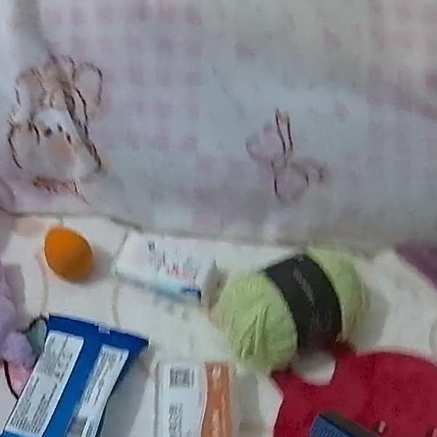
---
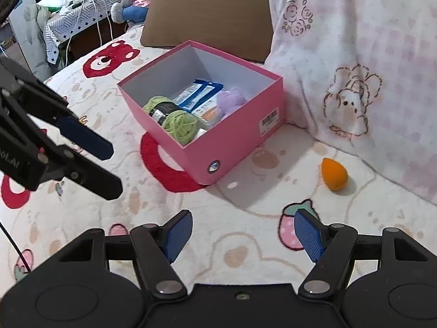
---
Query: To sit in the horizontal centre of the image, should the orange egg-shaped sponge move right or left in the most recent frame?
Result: left
